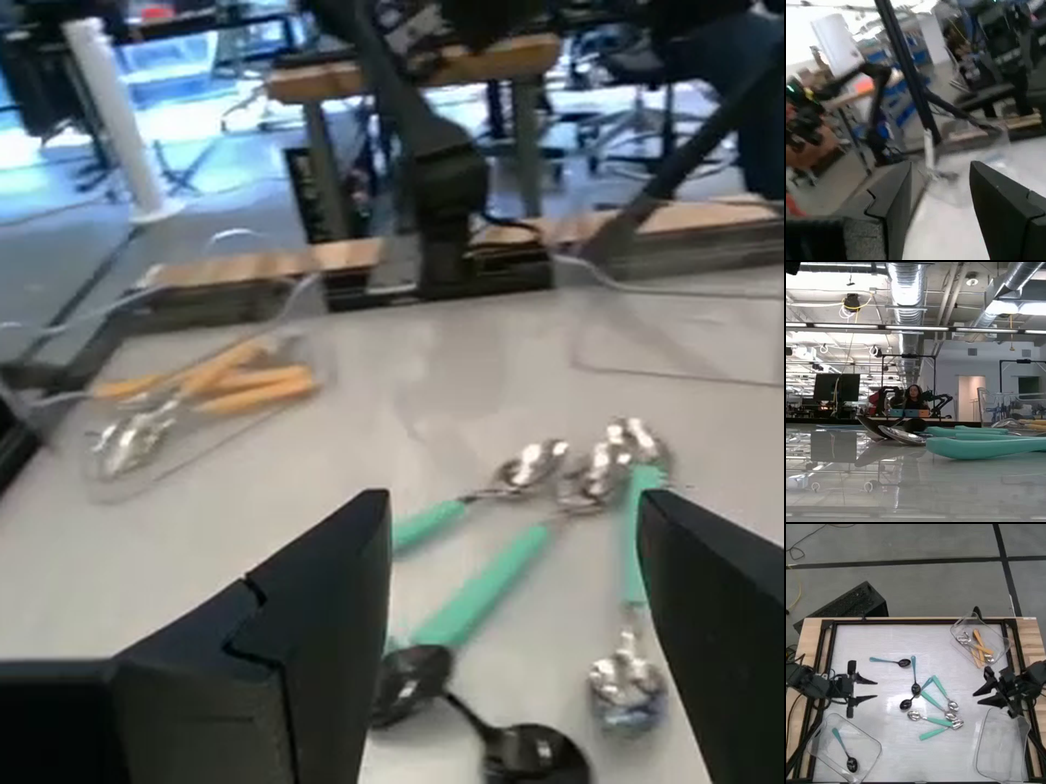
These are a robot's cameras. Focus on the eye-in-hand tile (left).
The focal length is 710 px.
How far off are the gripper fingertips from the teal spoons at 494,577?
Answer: 0.31 m.
